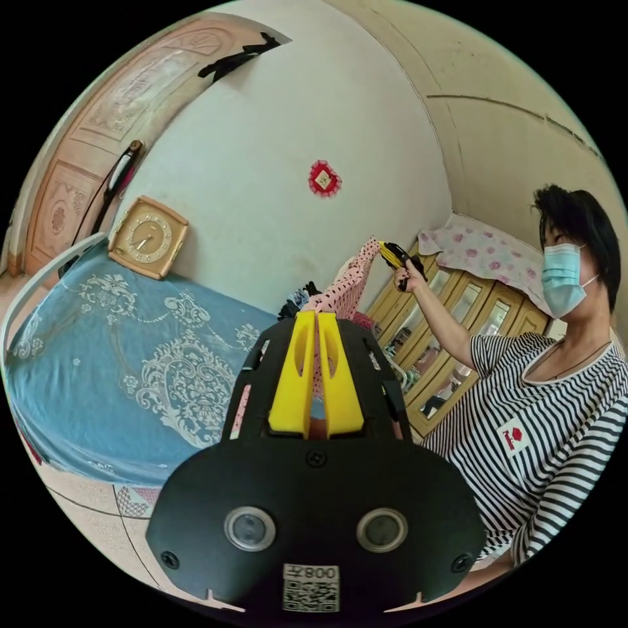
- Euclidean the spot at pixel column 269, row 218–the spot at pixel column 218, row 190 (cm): 40.6
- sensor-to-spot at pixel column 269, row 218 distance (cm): 117.8
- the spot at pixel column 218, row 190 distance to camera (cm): 89.2
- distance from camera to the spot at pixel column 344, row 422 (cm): 6.2
